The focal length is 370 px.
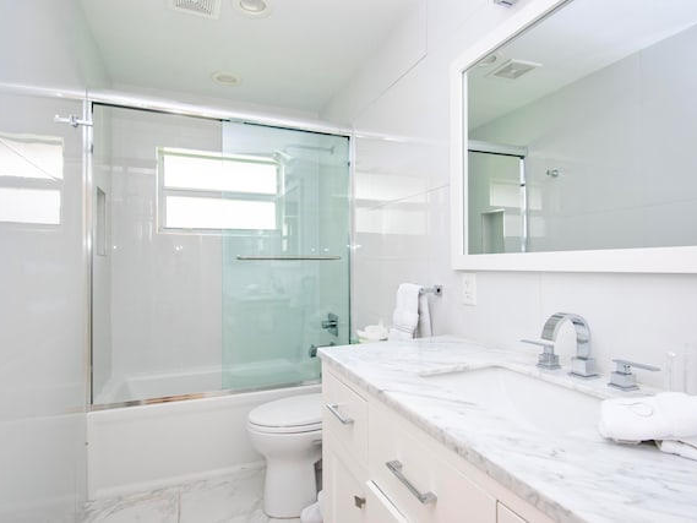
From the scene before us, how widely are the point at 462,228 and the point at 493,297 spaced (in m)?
0.28

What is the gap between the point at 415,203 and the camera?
173 centimetres

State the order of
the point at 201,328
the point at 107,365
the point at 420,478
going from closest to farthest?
the point at 420,478, the point at 107,365, the point at 201,328

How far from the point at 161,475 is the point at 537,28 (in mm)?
2484

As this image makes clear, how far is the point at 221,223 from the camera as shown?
2.35 metres

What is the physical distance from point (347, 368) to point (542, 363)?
518 mm

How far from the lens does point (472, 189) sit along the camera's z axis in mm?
1388

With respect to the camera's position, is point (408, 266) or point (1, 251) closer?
point (1, 251)

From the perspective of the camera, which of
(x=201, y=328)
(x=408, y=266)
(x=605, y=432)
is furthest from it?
(x=201, y=328)

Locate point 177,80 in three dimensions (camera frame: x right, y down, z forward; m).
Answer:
(-1.19, -1.26, 2.52)

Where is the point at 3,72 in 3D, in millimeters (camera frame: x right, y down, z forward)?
(-954, -520, 989)

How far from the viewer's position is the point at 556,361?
3.23 feet

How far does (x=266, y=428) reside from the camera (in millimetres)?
1642

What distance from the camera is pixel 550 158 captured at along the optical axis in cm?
110

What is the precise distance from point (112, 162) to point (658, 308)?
9.71 ft

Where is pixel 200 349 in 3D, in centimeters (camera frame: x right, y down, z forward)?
(-112, 67, 274)

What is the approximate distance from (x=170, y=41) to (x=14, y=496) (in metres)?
2.18

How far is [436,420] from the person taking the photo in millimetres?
680

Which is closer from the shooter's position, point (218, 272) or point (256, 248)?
point (256, 248)

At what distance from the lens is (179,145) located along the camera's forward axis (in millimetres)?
2701

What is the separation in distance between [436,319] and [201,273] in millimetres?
1930

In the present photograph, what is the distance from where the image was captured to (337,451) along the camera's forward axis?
113 cm

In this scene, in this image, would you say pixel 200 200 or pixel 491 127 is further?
pixel 200 200
